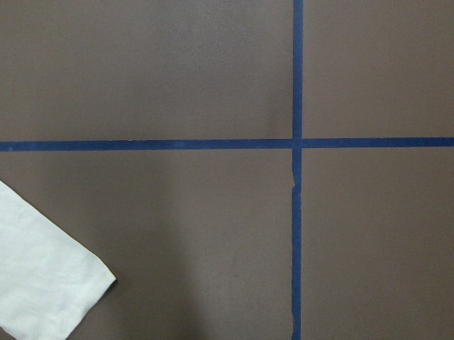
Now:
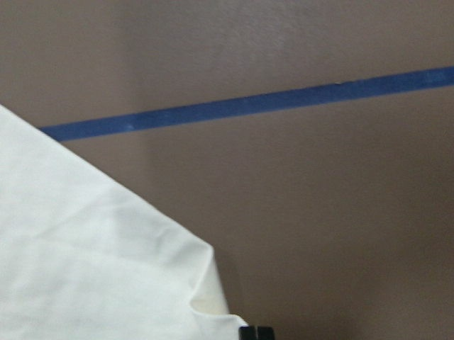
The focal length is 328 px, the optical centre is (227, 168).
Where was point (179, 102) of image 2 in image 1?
[41, 139]
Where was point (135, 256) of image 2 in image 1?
[8, 222]
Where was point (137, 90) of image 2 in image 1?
[16, 128]
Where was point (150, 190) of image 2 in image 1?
[20, 186]
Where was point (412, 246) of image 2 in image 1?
[158, 228]
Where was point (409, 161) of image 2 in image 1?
[161, 185]
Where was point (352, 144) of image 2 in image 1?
[133, 173]
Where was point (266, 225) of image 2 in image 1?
[84, 211]
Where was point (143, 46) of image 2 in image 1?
[22, 104]
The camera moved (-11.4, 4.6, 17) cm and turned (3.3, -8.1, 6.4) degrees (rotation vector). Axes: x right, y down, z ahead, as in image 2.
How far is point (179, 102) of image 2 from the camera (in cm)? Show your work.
Match in image 1: (41, 139)
Lens distortion: small
Without the rotation = (41, 139) rotated by (-3.3, 8.1, -6.4) degrees = (97, 176)
Disparity in x = 97 - 179 = -82 px
Pixels from centre = 97 - 227 = -130 px
Depth = (focal length * move right - pixels from centre * move ahead) / disparity = (328 * (-11.4) - (-130) * 17) / (-82) = (-3739.2 - (-2210)) / (-82) = -1529.2 / (-82) = 18.6 cm
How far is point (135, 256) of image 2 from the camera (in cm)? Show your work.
Match in image 1: (8, 222)
Lens distortion: small
Without the rotation = (8, 222) rotated by (-3.3, 8.1, -6.4) degrees = (75, 257)
Disparity in x = 75 - 135 = -60 px
Pixels from centre = 75 - 227 = -152 px
Depth = (focal length * move right - pixels from centre * move ahead) / disparity = (328 * (-11.4) - (-152) * 17) / (-60) = (-3739.2 - (-2584)) / (-60) = -1155.2 / (-60) = 19.3 cm
